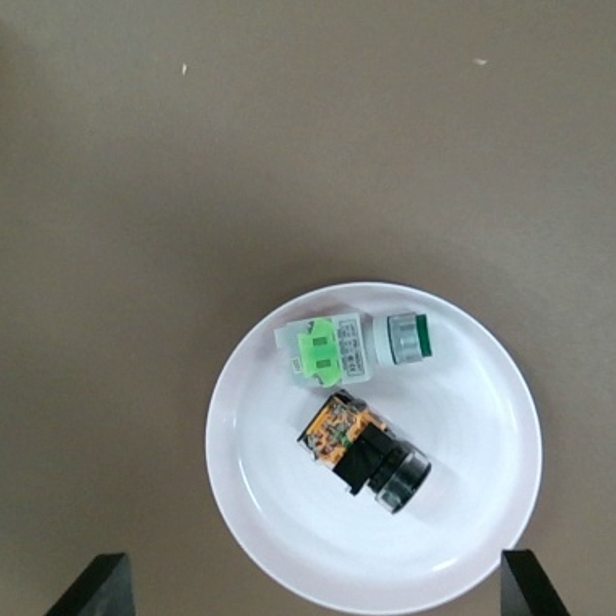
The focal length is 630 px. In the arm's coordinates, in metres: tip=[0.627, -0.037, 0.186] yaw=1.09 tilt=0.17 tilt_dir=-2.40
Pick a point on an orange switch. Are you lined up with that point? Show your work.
Orange switch: at (362, 456)
Going straight down, the gripper lands at: (388, 422)
Offset right in the picture ≈ -0.012 m
Offset up in the picture ≈ -0.015 m
Picture right, in the arm's axes = (cos(yaw), sin(yaw)) = (cos(1.09), sin(1.09)) = (0.462, 0.887)
Picture up, in the arm's axes = (-sin(yaw), cos(yaw)) = (-0.887, 0.462)
Move = offset right · picture right + offset up · picture up = -0.012 · (0.462, 0.887) + (-0.015) · (-0.887, 0.462) = (0.008, -0.018) m
Target = tip + move = (0.627, -0.037) + (0.008, -0.018) = (0.635, -0.055) m
Distance to move = √(0.008² + (-0.018)²) = 0.01970 m
Lined up (within 0.02 m)? 0.01970 < 0.02, so yes
